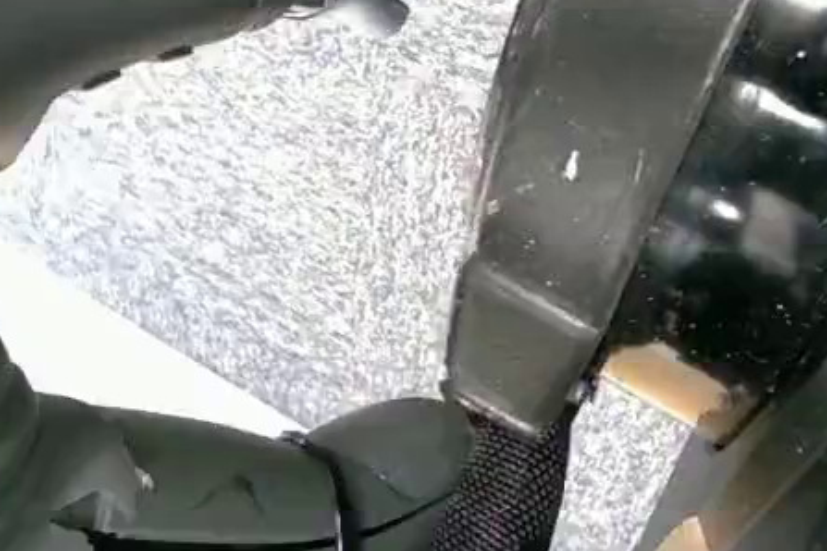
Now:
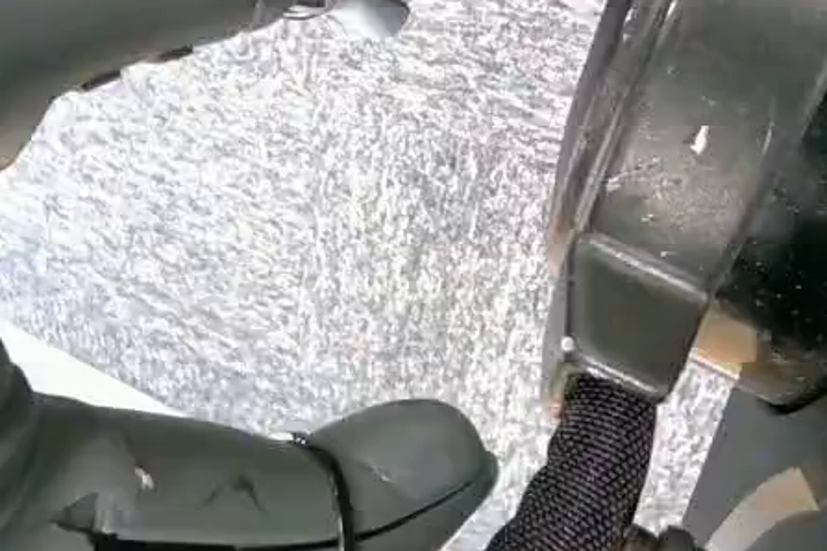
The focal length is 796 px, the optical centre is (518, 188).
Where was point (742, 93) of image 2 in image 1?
[611, 118]
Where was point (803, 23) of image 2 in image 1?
[675, 43]
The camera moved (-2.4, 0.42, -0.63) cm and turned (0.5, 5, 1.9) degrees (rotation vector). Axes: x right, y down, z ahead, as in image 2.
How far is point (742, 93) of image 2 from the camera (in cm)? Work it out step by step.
Same point in image 1: (611, 118)
Lens distortion: small
Corrected for the turn = (611, 118) rotated by (-0.5, -5, -1.9) degrees = (539, 124)
Shift in x = 539 - 742 = -203 px
Pixels from centre = 539 - 518 = 21 px
Depth = (focal length * move right - pixels from centre * move ahead) / shift = (796 * (-2.4) - 21 * (-0.63)) / (-203) = (-1910.4 - (-13.23)) / (-203) = -1897.17 / (-203) = 9.3 cm
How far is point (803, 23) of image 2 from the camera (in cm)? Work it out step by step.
Same point in image 1: (675, 43)
Lens distortion: small
Corrected for the turn = (675, 43) rotated by (-0.5, -5, -1.9) degrees = (599, 48)
Shift in x = 599 - 803 = -204 px
Pixels from centre = 599 - 518 = 81 px
Depth = (focal length * move right - pixels from centre * move ahead) / shift = (796 * (-2.4) - 81 * (-0.63)) / (-204) = (-1910.4 - (-51.03)) / (-204) = -1859.37 / (-204) = 9.1 cm
